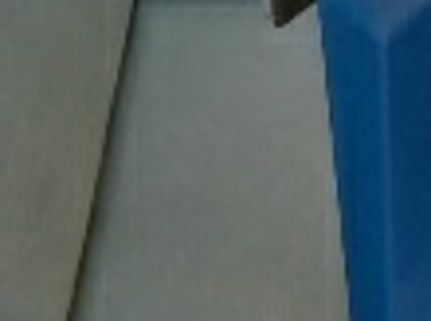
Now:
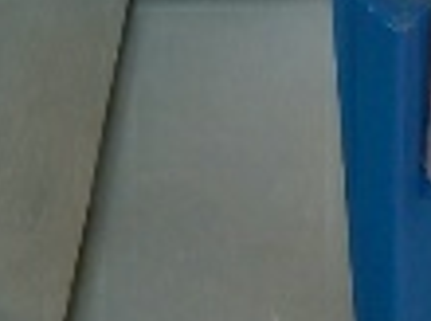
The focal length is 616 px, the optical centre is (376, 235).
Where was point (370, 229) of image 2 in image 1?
[364, 234]
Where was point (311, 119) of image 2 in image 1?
[312, 122]
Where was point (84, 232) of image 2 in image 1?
[86, 233]
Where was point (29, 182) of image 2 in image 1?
[32, 183]
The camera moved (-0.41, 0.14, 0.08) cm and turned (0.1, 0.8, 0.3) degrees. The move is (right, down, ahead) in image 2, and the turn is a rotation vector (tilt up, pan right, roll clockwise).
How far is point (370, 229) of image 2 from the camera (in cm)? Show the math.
Match in image 1: (364, 234)
Lens distortion: small
Corrected for the turn = (364, 234) rotated by (-0.1, -0.8, -0.3) degrees = (355, 235)
Parallax in x = 355 − 370 = -15 px
Pixels from centre = 355 − 376 = -21 px
Depth = (focal length × move right − pixels from centre × move ahead) ÷ parallax = (616 × (-0.41) − (-21) × 0.08) ÷ (-15) = (-252.56 − (-1.68)) ÷ (-15) = -250.88 ÷ (-15) = 16.7 cm
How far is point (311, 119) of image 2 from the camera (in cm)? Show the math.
Match in image 1: (312, 122)
Lens distortion: small, but non-square pixels can throw off triangulation
Estimated depth ≈ 31.3 cm
